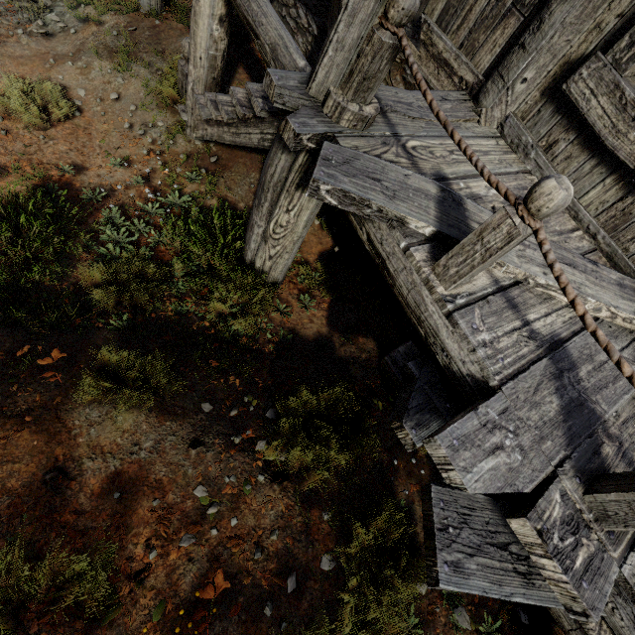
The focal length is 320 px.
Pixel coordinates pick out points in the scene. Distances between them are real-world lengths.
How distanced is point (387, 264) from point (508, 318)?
35.6 inches

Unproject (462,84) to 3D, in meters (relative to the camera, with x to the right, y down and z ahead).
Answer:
(1.66, -2.65, 3.62)

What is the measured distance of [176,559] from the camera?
7.09 feet

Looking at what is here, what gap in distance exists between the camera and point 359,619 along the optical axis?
230 cm

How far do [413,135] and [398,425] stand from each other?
2453 millimetres

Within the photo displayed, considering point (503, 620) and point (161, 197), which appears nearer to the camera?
point (503, 620)

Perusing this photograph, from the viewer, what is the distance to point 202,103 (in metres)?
4.09

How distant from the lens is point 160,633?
1.96m

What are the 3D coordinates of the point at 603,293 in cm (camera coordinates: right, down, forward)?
(227, -19, 252)

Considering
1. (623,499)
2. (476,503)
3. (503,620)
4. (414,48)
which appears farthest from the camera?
(414,48)

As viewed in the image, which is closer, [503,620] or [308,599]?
[308,599]

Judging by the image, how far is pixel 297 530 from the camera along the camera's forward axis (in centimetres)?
256

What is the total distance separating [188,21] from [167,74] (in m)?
1.39

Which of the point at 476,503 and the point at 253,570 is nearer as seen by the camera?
the point at 476,503

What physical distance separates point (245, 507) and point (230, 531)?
7.4 inches

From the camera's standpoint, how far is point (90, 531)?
2.09m

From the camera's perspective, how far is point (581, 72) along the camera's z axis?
287cm

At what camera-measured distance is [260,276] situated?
13.8 feet

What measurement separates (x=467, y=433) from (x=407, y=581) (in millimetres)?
1693

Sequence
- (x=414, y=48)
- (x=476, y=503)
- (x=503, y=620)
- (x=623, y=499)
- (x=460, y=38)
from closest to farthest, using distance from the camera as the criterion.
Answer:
(x=623, y=499) < (x=476, y=503) < (x=503, y=620) < (x=460, y=38) < (x=414, y=48)

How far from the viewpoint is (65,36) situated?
495 centimetres

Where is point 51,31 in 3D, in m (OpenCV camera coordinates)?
(-4.17, -4.48, 4.97)

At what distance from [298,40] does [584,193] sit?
533 cm
